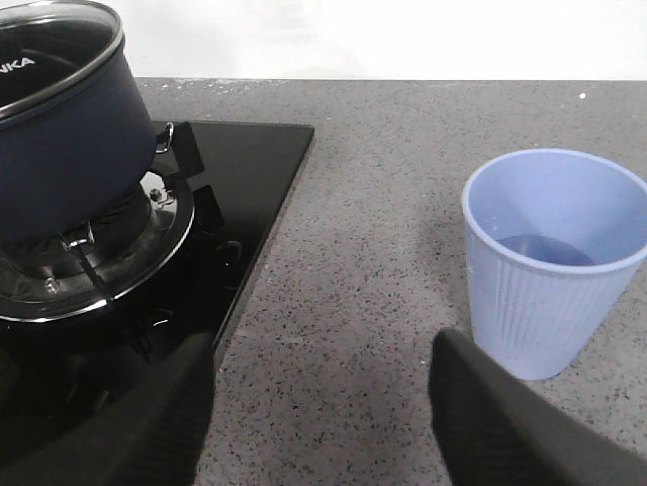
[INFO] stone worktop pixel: (384,203)
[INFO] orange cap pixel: no orange cap in this image
